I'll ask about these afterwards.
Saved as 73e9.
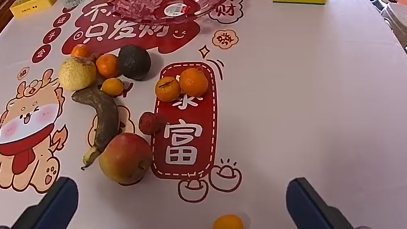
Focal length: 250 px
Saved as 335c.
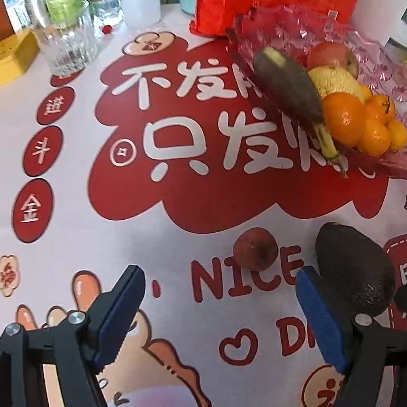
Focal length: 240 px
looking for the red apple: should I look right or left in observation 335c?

right

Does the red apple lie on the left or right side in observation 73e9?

left

